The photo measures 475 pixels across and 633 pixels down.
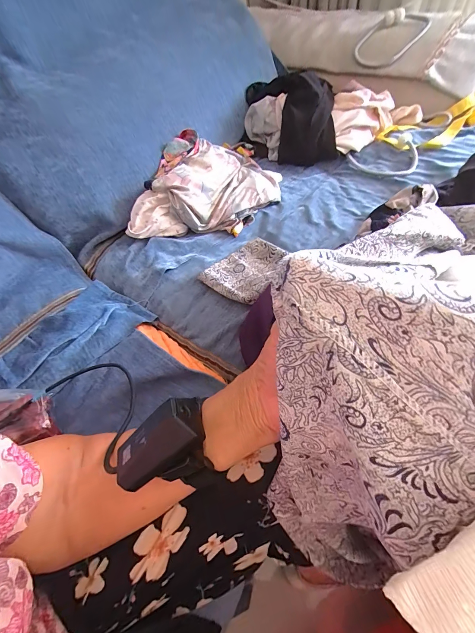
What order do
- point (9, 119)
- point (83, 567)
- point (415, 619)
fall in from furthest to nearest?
point (9, 119)
point (83, 567)
point (415, 619)

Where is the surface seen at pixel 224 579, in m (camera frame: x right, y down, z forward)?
(-0.016, 0.312, 0.343)

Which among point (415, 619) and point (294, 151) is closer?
point (415, 619)

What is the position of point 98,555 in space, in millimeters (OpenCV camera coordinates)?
(-131, 225, 272)

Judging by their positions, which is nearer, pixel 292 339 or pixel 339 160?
pixel 292 339

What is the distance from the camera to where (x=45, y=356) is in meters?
0.430

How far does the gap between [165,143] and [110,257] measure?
259 mm

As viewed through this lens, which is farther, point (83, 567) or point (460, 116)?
point (460, 116)

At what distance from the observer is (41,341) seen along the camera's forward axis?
1.504 feet

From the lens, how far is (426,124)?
68.3 centimetres

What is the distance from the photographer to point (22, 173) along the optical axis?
0.489 metres

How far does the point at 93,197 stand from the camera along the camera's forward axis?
1.736 ft

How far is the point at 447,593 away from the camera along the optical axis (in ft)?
0.342

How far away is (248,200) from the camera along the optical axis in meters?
0.554

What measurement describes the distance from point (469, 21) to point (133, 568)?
1184 millimetres

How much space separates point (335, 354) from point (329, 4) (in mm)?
1560

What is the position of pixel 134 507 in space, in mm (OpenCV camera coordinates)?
(-83, 155, 235)

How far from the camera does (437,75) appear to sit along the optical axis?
0.661m

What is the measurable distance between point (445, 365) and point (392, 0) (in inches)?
64.23

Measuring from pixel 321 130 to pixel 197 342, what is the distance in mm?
531

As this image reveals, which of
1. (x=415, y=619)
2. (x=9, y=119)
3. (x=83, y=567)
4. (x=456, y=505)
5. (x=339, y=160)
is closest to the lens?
(x=415, y=619)

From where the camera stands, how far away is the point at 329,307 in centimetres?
14.3

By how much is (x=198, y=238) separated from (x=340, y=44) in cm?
68.4
